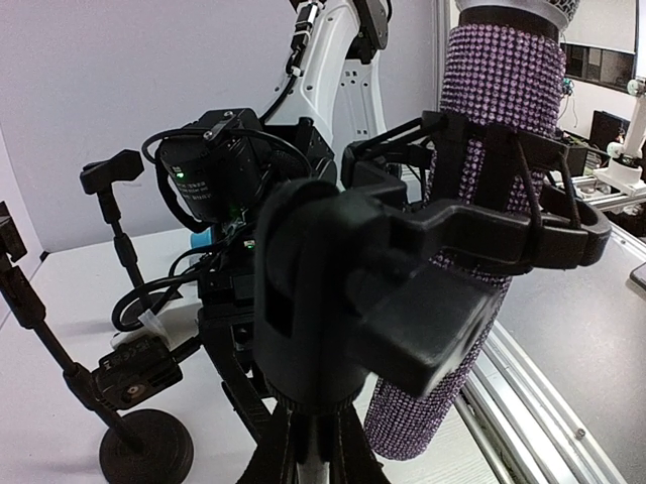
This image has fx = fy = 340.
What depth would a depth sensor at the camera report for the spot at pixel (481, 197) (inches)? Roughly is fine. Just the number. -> 4
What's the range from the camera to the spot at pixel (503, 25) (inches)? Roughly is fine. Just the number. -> 3
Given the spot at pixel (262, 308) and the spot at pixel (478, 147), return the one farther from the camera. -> spot at pixel (478, 147)
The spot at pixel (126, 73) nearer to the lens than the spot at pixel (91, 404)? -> No.
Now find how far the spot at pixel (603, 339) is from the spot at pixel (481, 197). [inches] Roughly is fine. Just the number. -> 18
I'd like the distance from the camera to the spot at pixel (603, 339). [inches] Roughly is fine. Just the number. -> 14
